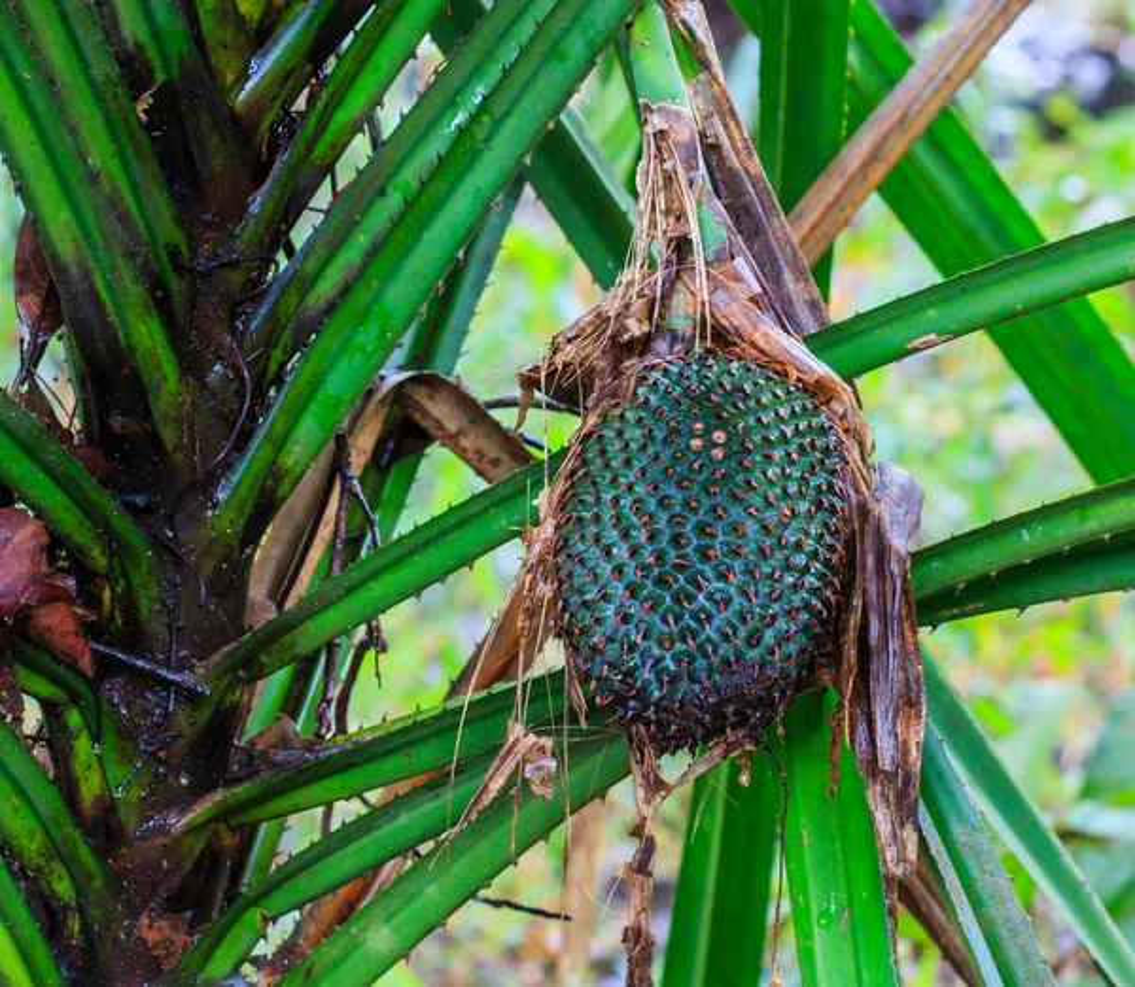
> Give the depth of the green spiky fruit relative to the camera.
35.7 inches
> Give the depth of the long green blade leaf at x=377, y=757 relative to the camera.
39.3 inches
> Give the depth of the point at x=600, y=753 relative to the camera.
38.6 inches
